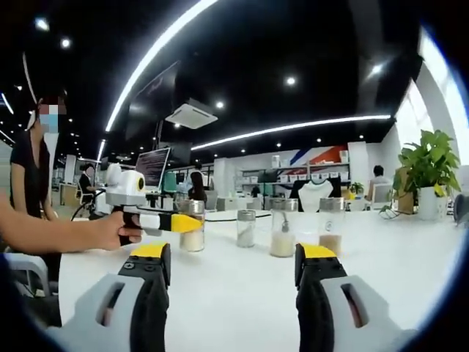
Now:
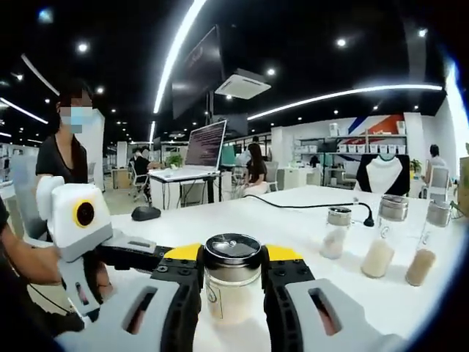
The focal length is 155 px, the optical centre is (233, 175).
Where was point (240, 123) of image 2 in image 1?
[184, 152]
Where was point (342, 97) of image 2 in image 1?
[287, 130]
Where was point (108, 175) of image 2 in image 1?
[54, 189]
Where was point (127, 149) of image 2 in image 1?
[75, 164]
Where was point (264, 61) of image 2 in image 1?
[214, 95]
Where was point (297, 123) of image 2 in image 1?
[240, 155]
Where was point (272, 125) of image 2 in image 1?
[215, 156]
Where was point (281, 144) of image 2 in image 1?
[223, 174]
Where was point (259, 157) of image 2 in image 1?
[200, 185]
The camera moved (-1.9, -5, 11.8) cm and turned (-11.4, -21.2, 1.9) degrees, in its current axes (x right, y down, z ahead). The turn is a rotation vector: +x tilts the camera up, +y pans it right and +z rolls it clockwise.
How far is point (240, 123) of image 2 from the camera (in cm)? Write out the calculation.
Match in image 1: (184, 152)
Lens distortion: small
With the camera's turn undone = (184, 152) rotated by (11.4, 21.2, -1.9) degrees = (241, 121)
Shift in y = 121 - 123 = -2 px, too small to triangulate
Estimated depth ≈ 198.5 cm
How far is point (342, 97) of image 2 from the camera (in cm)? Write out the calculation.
Match in image 1: (287, 130)
Lens distortion: too large to triangulate
Estimated depth ≈ 324.4 cm
